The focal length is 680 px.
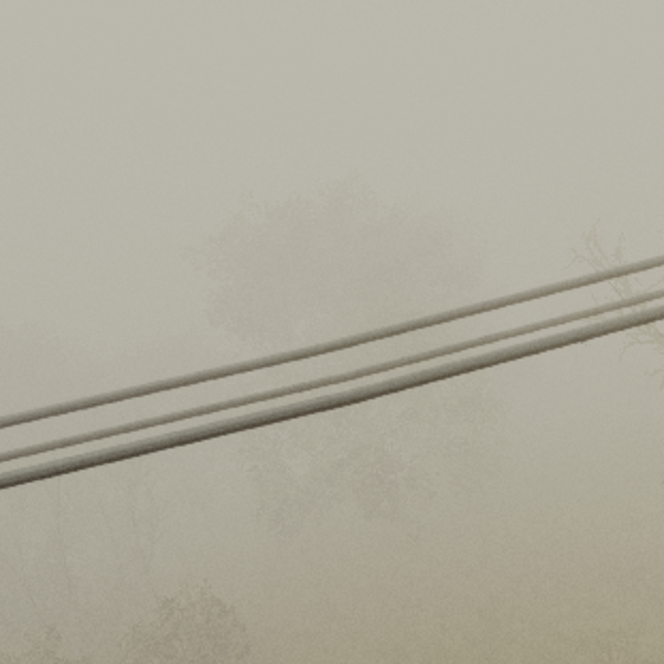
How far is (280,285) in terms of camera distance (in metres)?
33.4

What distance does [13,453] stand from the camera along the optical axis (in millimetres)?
6055

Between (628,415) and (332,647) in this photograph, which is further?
(628,415)

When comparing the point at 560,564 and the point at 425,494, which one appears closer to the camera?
the point at 560,564

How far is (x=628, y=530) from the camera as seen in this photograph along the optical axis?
27.9 metres

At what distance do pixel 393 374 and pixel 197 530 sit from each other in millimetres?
24545

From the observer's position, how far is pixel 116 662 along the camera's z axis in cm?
3064

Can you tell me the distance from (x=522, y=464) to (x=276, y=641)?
18.5m

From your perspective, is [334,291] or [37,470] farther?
[334,291]

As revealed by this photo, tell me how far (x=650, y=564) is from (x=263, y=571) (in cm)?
1935

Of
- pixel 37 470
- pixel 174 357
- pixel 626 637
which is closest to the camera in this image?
pixel 37 470

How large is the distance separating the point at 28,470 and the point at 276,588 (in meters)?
31.8

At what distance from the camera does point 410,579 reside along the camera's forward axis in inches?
1145

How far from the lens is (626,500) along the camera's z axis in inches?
1204

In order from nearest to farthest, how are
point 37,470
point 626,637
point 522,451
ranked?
point 37,470, point 626,637, point 522,451

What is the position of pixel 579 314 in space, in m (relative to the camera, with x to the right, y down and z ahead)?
(2.36, -0.15, 6.44)

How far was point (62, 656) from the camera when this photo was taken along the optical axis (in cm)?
2681

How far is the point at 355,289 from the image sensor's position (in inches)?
1289

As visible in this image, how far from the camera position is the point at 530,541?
2924 cm

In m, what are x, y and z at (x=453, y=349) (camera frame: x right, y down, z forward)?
(1.13, 0.16, 6.34)

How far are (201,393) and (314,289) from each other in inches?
724

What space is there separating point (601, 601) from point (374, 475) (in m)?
10.1
